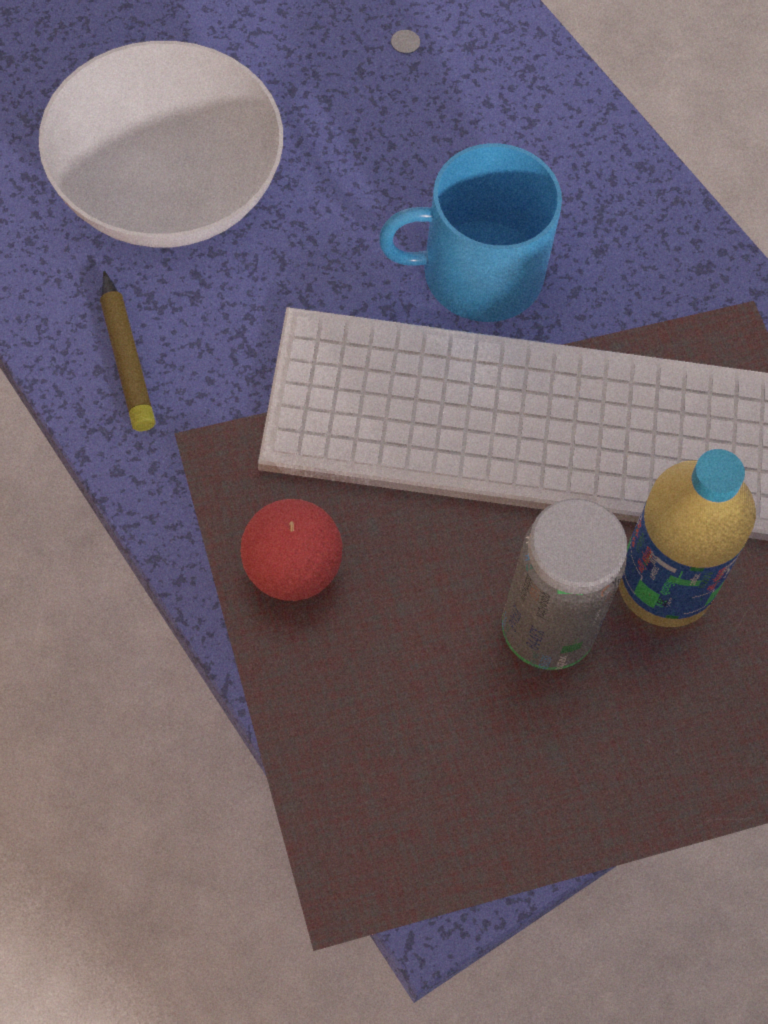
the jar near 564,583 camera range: 1.05 meters.
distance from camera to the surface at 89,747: 1.77 meters.
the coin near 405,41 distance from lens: 1.40 meters.
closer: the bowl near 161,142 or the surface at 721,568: The surface at 721,568.
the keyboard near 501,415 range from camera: 1.24 meters.
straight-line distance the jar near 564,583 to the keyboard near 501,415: 0.22 meters.
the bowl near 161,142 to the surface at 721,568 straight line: 0.55 meters.
